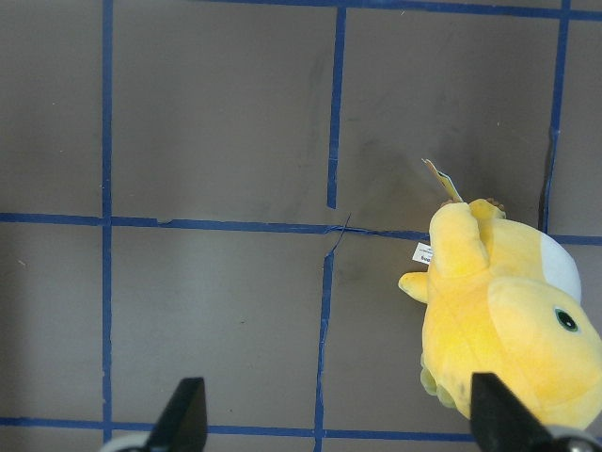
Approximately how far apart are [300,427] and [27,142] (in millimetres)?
432

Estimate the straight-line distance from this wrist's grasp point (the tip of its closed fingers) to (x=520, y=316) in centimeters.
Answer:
18.2

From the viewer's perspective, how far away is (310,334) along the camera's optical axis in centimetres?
48.6

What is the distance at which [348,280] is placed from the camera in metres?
0.480

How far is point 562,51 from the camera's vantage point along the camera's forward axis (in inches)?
17.92

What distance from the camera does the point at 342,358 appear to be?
0.489m

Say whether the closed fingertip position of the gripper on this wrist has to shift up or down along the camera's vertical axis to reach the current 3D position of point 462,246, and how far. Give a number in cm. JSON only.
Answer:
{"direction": "up", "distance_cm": 4.3}

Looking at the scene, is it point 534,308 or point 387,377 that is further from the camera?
point 387,377

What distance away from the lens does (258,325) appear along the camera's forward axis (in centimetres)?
48.5

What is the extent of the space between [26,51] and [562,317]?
54.6cm

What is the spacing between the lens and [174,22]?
451mm

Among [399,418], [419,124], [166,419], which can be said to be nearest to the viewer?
[166,419]

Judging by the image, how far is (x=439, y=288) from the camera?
1.140 feet

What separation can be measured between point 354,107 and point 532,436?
395mm

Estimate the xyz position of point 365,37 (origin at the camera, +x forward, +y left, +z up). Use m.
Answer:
(0.453, -0.066, 0.198)

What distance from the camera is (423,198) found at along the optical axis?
1.544 feet

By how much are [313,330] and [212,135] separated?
24.0 cm

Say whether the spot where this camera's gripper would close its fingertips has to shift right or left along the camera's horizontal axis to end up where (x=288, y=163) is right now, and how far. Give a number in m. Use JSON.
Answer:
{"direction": "left", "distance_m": 0.027}

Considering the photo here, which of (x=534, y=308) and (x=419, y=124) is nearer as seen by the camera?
(x=534, y=308)

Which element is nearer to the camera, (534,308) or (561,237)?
(534,308)

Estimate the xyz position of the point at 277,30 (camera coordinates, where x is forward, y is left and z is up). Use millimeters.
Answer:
(453, 26, 204)

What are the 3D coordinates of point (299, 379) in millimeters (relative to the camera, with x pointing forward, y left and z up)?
(492, 3, -171)

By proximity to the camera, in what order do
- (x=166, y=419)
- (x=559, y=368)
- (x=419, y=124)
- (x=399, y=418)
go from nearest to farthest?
(x=166, y=419)
(x=559, y=368)
(x=419, y=124)
(x=399, y=418)

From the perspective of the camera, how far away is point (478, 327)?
0.994 feet

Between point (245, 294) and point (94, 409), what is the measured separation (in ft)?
0.718

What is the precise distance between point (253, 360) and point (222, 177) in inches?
8.09

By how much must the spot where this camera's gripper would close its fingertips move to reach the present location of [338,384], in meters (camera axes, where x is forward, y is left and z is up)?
(0.332, -0.028, -0.119)
